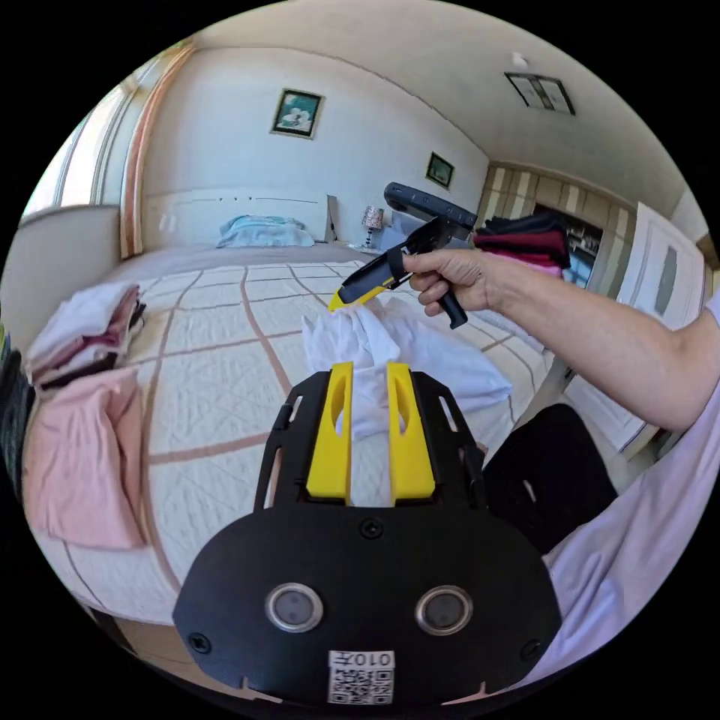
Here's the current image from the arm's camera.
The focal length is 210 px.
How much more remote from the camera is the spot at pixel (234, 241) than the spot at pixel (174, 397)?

44.0 inches.

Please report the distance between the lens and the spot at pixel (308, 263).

39.5 inches, roughly.

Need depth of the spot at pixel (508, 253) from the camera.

Roughly 22.1 inches.

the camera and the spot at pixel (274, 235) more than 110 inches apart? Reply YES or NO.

NO

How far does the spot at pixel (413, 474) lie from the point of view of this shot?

Its depth is about 2.6 inches.

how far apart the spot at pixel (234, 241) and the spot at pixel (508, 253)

About 72.2 inches, straight-line.

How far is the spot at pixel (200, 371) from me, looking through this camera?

About 10.5 inches from the camera.

